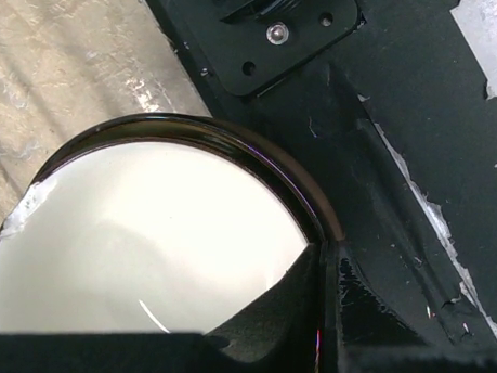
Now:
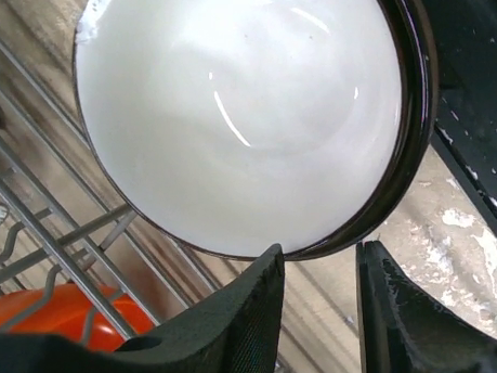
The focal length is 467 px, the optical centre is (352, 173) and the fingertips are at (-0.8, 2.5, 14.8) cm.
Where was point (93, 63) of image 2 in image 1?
[13, 248]
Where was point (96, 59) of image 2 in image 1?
[17, 245]
